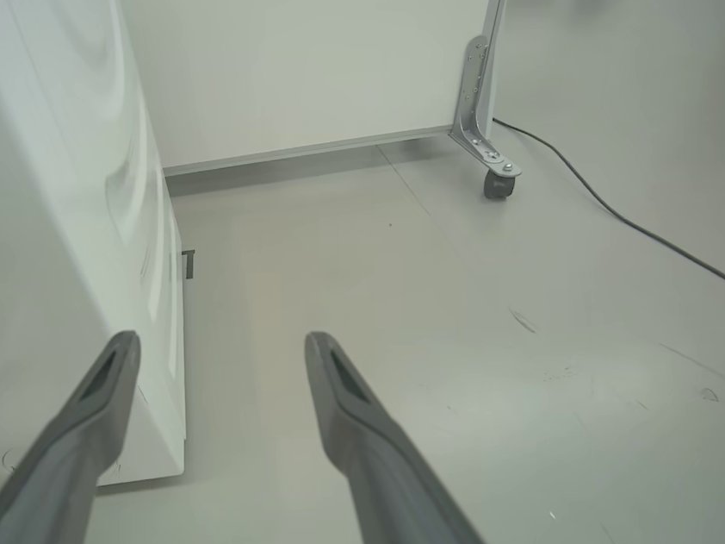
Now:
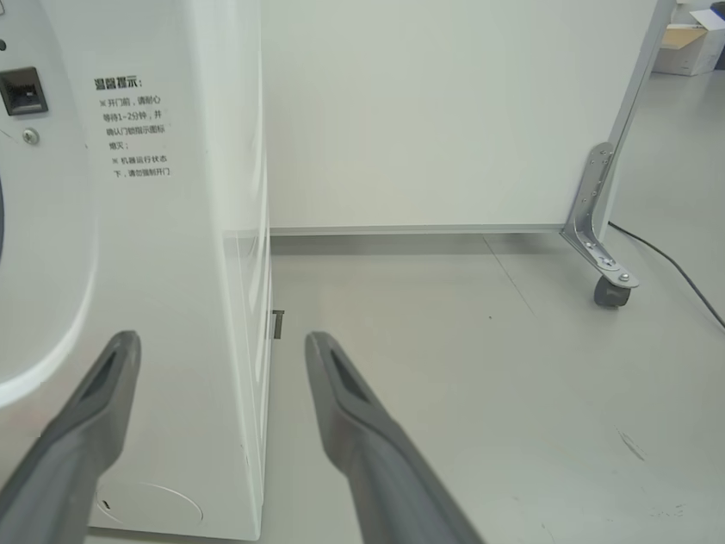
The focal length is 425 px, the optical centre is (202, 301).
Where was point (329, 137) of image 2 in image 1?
[211, 61]
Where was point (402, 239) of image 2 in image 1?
[305, 162]
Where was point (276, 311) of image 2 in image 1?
[186, 252]
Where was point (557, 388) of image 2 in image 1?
[454, 280]
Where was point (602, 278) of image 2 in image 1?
[489, 172]
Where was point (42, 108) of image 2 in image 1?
out of view
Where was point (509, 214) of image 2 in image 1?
[399, 121]
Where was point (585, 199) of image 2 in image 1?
[468, 96]
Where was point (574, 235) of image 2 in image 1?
[461, 134]
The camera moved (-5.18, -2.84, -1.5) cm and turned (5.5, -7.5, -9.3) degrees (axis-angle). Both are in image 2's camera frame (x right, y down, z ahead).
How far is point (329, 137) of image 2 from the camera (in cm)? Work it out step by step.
In image 1: (211, 61)
Lens distortion: small
With the camera's turn undone = (211, 61) rotated by (-5.5, 7.5, 9.3) degrees = (300, 117)
Shift in x = 300 - 329 = -29 px
Pixels from centre = 300 - 202 = 98 px
Depth = (focal length * move right - pixels from centre * move ahead) / shift = (425 * (-5.18) - 98 * (-1.5)) / (-29) = (-2201.5 - (-147)) / (-29) = -2054.5 / (-29) = 70.8 cm
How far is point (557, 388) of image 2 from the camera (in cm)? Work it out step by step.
In image 1: (454, 280)
Lens distortion: too large to triangulate
Depth: about 55.3 cm
